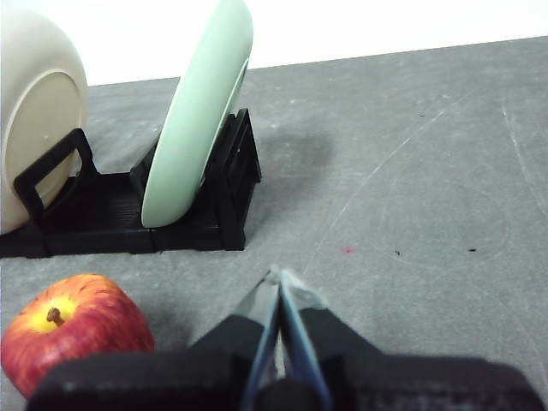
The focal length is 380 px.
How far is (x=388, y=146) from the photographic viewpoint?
424 millimetres

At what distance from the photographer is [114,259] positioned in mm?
332

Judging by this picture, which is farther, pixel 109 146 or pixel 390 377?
pixel 109 146

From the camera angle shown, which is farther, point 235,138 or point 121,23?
point 121,23

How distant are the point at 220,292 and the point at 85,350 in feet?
0.359

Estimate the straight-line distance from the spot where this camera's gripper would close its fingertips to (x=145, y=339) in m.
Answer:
0.127

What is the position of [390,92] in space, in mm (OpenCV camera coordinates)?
(156, -160, 552)

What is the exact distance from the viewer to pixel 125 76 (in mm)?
785

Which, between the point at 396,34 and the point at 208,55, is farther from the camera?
the point at 396,34

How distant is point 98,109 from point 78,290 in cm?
54.2

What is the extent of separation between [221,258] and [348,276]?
0.340 feet

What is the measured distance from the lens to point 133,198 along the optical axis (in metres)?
0.402

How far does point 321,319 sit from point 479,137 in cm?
38.9

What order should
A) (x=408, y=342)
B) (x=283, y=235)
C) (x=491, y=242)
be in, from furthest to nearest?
1. (x=283, y=235)
2. (x=491, y=242)
3. (x=408, y=342)

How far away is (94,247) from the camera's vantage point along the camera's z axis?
1.109 feet

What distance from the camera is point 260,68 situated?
740 millimetres

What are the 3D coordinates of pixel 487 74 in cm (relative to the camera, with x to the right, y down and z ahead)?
(29.3, -18.4, 55.0)

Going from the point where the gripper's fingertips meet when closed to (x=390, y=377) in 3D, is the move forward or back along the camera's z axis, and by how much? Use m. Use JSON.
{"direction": "back", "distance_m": 0.079}

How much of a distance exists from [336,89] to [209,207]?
0.354 meters

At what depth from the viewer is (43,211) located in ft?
1.123

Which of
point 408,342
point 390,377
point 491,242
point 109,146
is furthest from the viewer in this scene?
point 109,146

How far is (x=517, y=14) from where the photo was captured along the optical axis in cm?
63.9

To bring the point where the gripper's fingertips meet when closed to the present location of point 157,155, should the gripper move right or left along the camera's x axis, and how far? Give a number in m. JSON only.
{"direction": "left", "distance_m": 0.073}

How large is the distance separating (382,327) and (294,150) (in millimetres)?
257

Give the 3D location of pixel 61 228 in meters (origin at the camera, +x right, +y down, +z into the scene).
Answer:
(-0.206, 0.022, 0.364)

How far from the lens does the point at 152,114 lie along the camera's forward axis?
61.7 cm

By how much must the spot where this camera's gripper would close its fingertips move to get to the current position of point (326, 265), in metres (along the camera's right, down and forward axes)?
(0.035, 0.020, 0.158)
